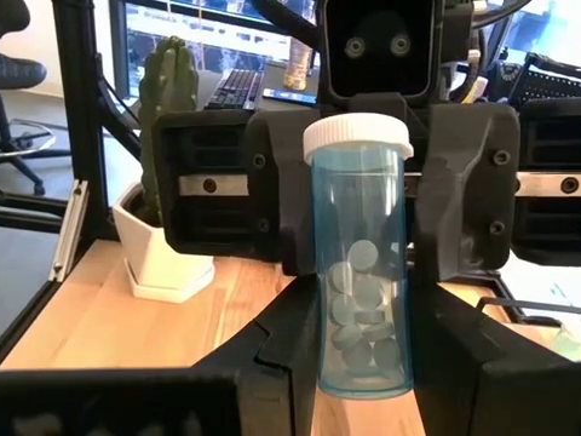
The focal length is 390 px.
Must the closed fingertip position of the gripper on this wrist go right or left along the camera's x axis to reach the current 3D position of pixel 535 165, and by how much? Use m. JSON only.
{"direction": "right", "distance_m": 0.078}

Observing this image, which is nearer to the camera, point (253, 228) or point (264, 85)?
point (253, 228)

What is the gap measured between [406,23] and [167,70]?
31.8 centimetres

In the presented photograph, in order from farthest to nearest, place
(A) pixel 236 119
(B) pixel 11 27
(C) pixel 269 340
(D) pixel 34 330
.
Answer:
(B) pixel 11 27 > (D) pixel 34 330 > (A) pixel 236 119 > (C) pixel 269 340

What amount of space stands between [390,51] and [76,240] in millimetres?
587

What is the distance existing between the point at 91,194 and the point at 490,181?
0.627 meters

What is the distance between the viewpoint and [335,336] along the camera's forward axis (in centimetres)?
9.0

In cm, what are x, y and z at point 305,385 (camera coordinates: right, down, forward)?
(0.3, 3.3, 7.6)

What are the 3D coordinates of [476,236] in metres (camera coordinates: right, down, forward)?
(0.065, 0.007, 0.132)

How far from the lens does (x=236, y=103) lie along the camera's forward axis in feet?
3.551

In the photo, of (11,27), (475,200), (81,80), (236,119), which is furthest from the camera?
(11,27)

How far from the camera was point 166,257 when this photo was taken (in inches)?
21.12

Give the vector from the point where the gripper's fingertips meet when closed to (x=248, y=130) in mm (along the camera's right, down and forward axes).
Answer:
(-37, -55, 56)

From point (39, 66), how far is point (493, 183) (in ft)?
8.891

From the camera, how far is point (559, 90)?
198.2 centimetres

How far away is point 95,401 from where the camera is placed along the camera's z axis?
3.7 cm

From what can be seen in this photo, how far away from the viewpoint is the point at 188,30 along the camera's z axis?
11.711ft

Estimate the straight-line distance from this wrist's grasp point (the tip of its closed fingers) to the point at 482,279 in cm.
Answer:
72.4

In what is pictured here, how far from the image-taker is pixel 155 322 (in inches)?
21.58

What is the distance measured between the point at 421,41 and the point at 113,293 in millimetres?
552

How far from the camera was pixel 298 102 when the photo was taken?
1.030 m

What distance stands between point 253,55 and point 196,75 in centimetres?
340.7

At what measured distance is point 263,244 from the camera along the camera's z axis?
0.176 meters

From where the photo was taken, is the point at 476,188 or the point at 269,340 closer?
the point at 269,340

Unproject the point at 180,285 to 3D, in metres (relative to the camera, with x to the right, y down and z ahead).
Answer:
(-0.154, 0.095, 0.572)

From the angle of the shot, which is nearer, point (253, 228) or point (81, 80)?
point (253, 228)

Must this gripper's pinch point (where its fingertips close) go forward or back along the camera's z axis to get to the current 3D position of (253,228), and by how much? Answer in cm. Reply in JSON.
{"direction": "forward", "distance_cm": 7.0}
